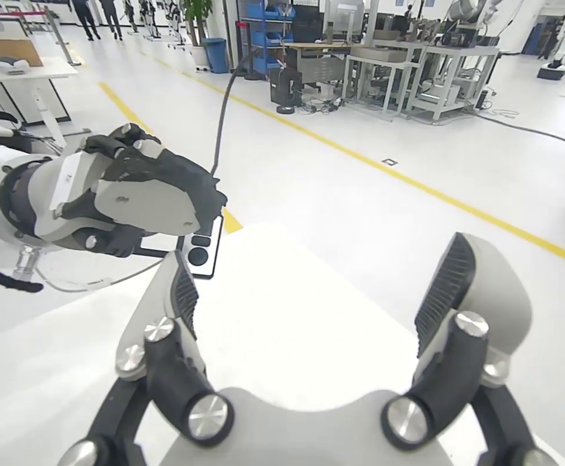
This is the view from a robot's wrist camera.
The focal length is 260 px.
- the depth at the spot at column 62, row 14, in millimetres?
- 6122 millimetres
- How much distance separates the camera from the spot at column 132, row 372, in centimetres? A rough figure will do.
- 8 centimetres
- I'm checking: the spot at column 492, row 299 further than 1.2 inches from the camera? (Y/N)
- Y
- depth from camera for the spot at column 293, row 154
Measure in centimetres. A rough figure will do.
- 258 centimetres
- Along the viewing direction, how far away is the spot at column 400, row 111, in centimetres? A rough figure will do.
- 356 centimetres
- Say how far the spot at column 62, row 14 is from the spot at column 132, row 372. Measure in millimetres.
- 8912 millimetres
